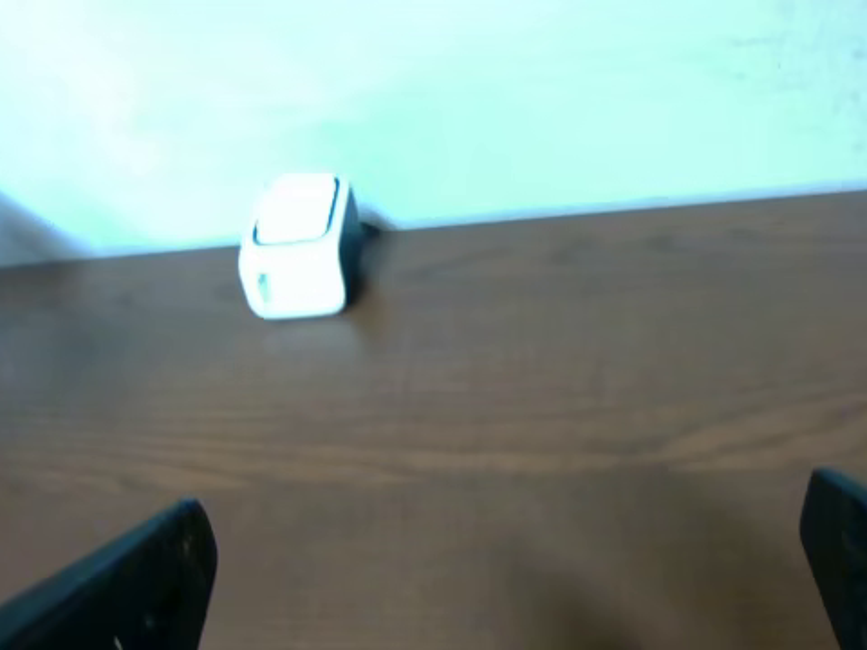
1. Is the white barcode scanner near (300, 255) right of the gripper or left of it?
Left.
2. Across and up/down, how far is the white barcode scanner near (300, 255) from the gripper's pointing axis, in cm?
Left 16.2cm / down 8.2cm.
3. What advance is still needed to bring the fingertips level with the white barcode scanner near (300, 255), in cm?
39.8cm.
